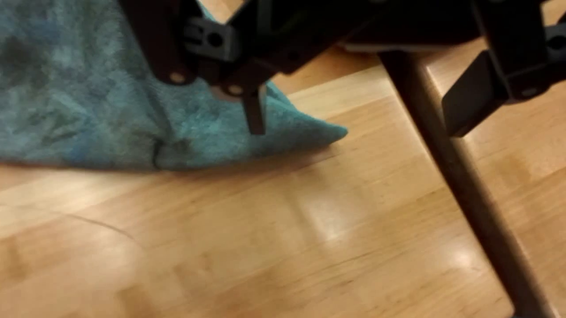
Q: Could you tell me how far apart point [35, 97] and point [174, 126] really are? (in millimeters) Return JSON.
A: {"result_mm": 82}
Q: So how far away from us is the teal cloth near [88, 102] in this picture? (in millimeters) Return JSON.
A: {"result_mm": 189}
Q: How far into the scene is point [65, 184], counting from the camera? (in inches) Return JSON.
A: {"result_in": 7.2}
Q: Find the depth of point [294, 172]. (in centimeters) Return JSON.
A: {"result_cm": 19.7}
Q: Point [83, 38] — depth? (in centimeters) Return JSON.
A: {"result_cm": 19.3}
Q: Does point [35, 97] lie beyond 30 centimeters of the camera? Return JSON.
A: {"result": false}
